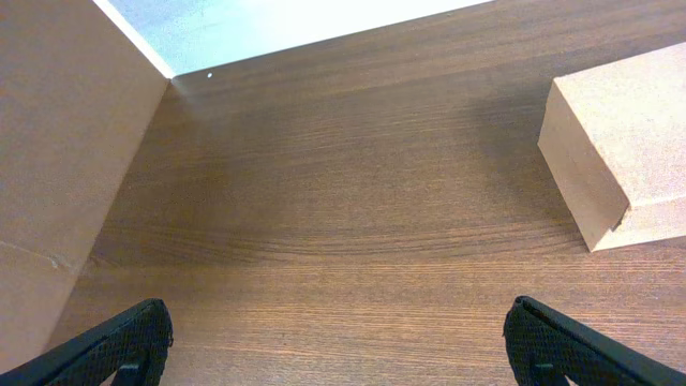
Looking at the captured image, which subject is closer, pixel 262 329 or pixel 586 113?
pixel 586 113

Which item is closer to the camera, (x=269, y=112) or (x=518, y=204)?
(x=518, y=204)

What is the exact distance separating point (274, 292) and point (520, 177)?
0.305 metres

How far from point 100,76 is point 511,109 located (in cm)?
64.8

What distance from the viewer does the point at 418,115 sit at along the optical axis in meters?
0.471

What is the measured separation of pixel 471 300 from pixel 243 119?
0.449 meters

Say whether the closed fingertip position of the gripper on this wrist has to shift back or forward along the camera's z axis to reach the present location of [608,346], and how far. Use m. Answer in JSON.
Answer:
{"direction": "back", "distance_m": 0.031}

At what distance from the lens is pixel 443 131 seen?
1.459 ft

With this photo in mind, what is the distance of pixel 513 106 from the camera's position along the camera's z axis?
0.431 m

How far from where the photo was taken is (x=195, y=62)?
0.704 meters

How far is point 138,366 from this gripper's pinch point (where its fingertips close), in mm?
50

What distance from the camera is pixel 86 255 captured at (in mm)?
532

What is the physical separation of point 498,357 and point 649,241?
0.171 meters

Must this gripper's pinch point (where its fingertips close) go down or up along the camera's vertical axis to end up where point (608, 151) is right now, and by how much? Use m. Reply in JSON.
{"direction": "up", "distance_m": 0.066}

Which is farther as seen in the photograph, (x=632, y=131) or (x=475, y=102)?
(x=475, y=102)

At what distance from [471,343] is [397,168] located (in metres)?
0.214

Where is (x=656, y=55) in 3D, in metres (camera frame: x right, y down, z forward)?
(0.262, -0.117, 0.289)

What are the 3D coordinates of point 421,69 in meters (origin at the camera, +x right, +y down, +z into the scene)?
(0.114, -0.185, 0.514)

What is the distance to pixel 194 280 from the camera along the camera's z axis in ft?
1.468

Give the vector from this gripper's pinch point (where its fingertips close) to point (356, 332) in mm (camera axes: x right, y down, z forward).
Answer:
(13, 107, 256)

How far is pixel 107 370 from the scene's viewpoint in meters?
0.070

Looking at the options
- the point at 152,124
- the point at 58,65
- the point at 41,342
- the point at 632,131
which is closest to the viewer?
the point at 632,131

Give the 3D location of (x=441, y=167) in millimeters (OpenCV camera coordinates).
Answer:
(116, -32, 419)

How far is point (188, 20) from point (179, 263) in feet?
1.439

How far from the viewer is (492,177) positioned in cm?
39.1

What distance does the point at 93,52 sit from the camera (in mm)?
578

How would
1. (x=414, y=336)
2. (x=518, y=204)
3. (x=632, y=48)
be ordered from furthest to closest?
1. (x=632, y=48)
2. (x=518, y=204)
3. (x=414, y=336)
